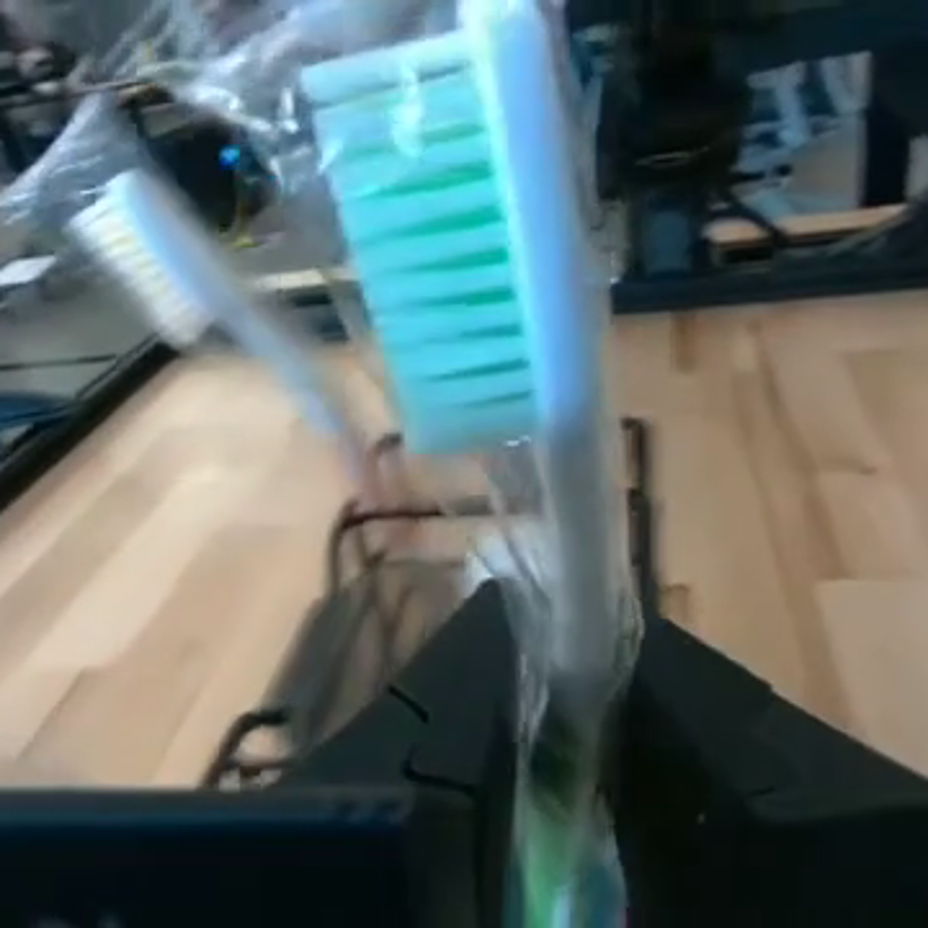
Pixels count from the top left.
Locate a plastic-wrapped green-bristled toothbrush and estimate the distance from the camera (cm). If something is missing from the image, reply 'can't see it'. [480, 287], 7.8 cm
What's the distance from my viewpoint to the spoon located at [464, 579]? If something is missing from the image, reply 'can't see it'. can't see it
